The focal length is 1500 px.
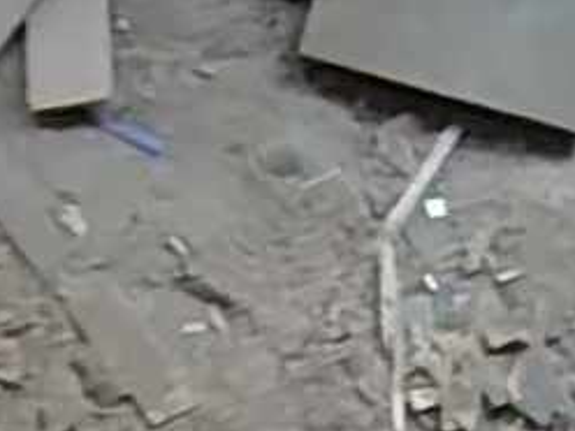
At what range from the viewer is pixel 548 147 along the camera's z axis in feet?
5.71

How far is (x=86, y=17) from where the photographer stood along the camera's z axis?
1.79m

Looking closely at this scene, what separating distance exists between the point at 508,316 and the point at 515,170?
18.1 cm

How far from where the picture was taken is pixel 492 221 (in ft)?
5.54

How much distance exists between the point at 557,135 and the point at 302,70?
12.25 inches

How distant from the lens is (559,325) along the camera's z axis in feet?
5.38

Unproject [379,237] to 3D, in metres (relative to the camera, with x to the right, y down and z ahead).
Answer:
(0.103, 0.025, 1.689)

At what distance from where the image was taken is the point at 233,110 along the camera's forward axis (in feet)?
5.74

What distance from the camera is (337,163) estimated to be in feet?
5.65

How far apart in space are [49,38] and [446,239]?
0.52m

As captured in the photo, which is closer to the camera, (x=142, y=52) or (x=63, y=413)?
(x=63, y=413)

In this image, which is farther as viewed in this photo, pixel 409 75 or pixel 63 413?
pixel 409 75

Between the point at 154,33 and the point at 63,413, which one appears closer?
the point at 63,413

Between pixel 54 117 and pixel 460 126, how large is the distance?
1.523ft

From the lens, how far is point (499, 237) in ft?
5.52

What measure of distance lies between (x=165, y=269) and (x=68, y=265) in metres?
0.10

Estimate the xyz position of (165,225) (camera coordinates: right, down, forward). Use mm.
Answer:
(-133, 11, 1674)

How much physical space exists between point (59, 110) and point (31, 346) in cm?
28.2

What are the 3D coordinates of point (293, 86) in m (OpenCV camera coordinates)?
(0.007, -0.151, 1.772)

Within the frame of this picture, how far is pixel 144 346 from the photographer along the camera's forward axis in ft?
5.29

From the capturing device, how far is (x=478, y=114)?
1.75 meters
